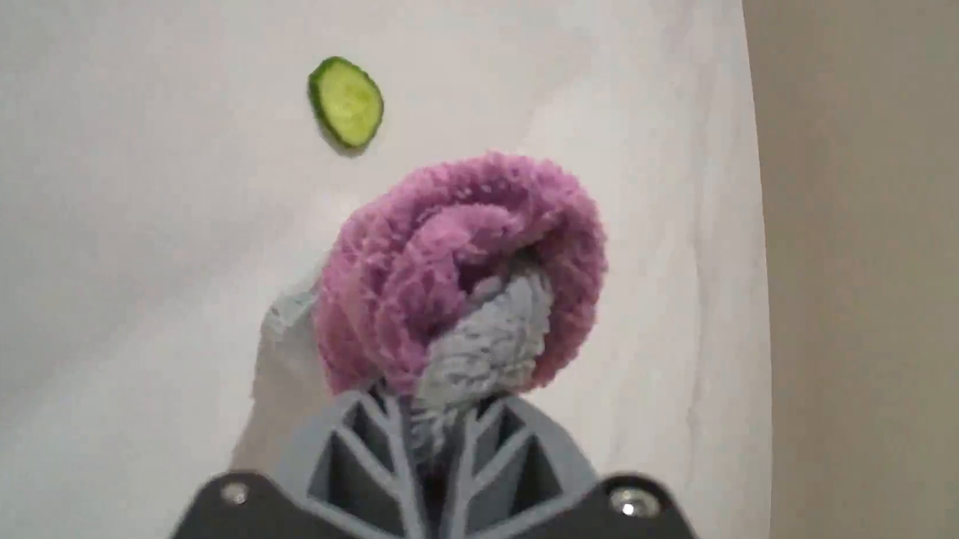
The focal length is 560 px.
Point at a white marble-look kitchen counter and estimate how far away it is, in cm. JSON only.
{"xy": [112, 55], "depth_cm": 13.5}
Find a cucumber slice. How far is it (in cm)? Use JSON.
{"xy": [347, 100], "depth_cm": 19.1}
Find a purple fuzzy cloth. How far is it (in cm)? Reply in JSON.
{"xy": [458, 273], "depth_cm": 10.2}
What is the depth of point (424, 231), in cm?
10.2
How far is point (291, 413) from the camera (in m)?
0.17
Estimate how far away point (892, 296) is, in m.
0.77
